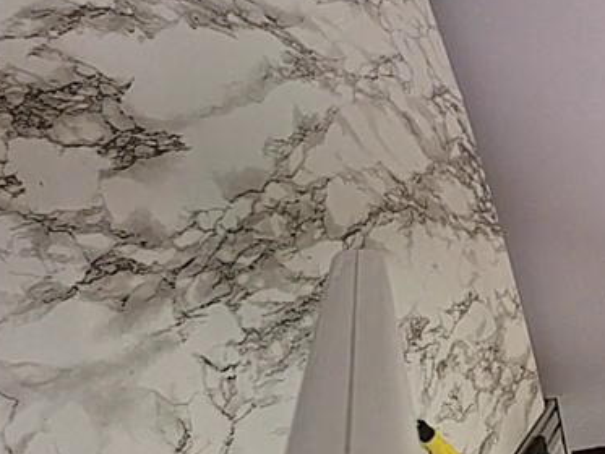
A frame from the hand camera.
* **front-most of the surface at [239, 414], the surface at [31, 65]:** The surface at [31, 65].
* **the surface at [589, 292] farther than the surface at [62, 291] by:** 47 centimeters.
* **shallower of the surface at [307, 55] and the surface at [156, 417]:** The surface at [156, 417].
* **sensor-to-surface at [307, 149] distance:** 45 centimeters.
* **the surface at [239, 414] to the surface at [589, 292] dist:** 62 centimeters.
